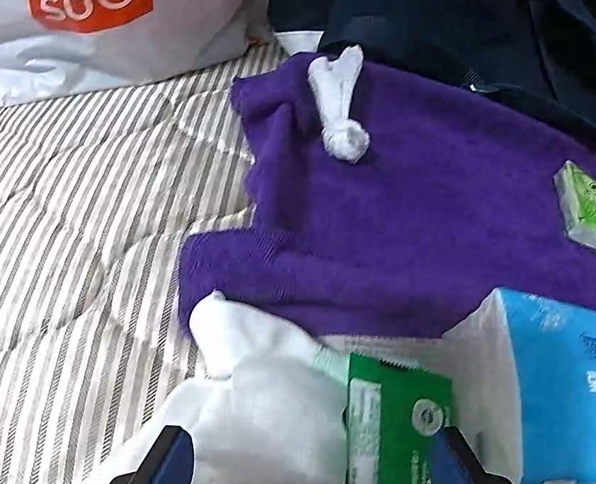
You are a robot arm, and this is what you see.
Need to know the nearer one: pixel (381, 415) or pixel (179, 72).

Pixel (381, 415).

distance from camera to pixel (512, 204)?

30.1cm.

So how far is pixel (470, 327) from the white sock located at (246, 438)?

11.5cm.

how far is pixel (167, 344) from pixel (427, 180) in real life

20.4cm.

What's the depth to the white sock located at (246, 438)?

15.0cm.

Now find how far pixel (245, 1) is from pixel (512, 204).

28.0cm.

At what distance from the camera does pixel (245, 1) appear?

34.3cm.

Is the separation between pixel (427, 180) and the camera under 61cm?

Yes.

